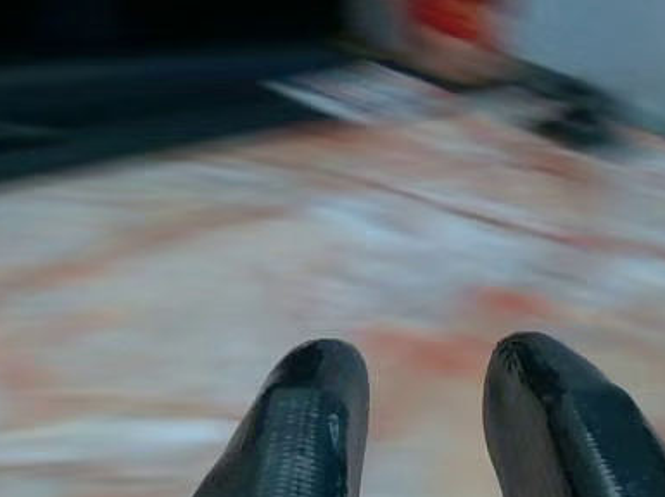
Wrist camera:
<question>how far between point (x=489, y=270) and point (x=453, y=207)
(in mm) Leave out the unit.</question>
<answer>115</answer>
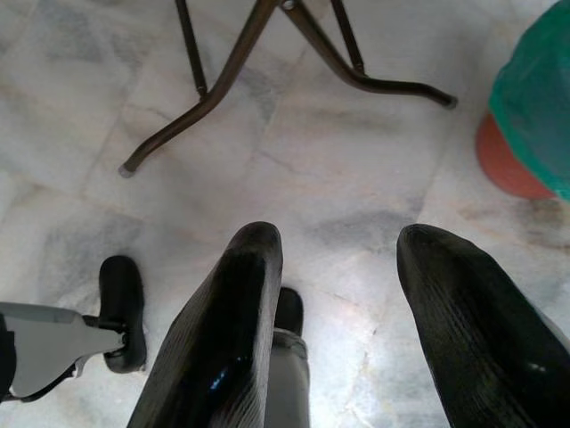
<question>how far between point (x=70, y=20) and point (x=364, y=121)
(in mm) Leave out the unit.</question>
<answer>653</answer>
